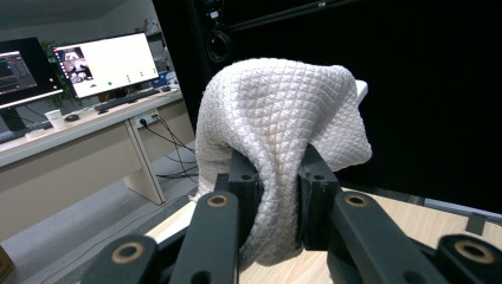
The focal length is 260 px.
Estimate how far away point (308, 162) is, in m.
0.091
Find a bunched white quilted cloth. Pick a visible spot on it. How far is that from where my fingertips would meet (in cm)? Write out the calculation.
Where the fingertips would meet: pixel (274, 157), depth ≈ 11.2 cm
Bunched white quilted cloth: pixel (278, 131), depth ≈ 9.1 cm
Ahead = object depth - fingertip depth = 9.1 - 11.2 = -2.1 cm
Right of the fingertips ≈ 0.0 cm
Down from the fingertips ≈ -1.0 cm
Straight-line distance = √(ahead² + right² + down²) = √((-2.1)² + 0.0² + (-1.0)²) = 2.3 cm
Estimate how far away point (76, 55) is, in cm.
166.8
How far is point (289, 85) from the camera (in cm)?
9.2
